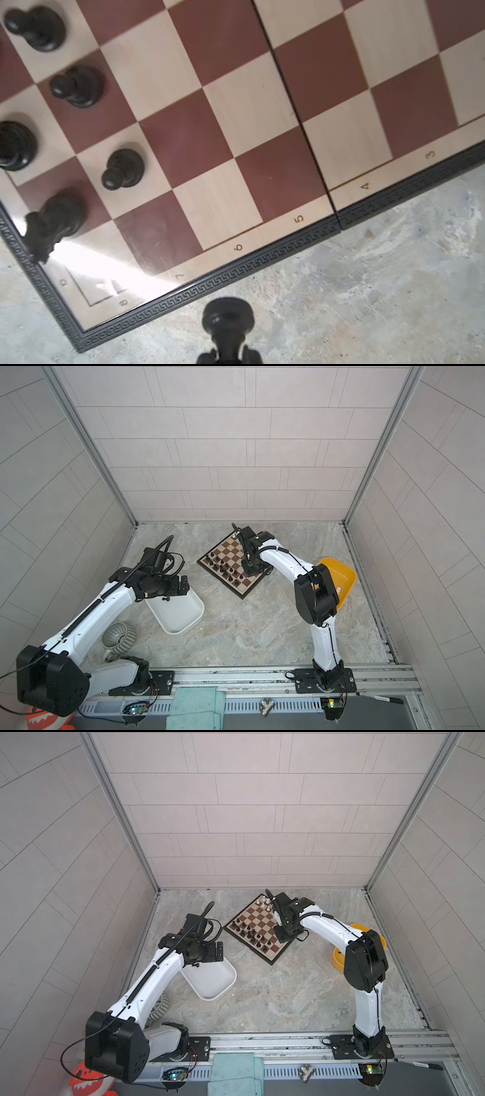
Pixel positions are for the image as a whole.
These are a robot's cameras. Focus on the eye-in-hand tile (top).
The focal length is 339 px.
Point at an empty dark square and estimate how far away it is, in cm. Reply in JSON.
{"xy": [156, 229], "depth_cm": 15.8}
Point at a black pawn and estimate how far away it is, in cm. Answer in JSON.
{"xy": [228, 320], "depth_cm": 10.0}
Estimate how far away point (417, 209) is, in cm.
17.5
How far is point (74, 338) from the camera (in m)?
0.171
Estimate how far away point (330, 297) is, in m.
0.187
